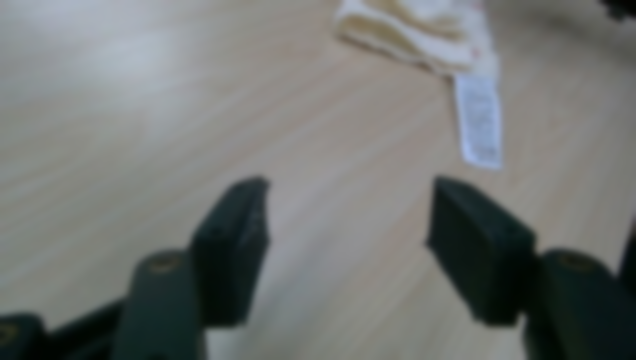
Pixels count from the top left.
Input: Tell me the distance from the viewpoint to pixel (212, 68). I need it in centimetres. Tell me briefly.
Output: About 21.7 cm from the camera.
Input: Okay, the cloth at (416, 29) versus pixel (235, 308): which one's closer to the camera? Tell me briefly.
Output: Closer: pixel (235, 308)
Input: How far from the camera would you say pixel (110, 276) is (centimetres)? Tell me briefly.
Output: 13.3 cm or so.
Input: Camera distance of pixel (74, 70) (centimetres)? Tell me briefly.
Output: 19.4 cm or so.
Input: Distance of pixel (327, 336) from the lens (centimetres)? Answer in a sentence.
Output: The depth is 13.6 cm.
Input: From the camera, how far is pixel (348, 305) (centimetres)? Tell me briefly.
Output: About 14.5 cm from the camera.
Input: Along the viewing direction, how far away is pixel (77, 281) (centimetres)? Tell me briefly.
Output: Roughly 13.0 cm.
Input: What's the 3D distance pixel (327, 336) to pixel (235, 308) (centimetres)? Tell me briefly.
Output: About 7.8 cm, straight-line.
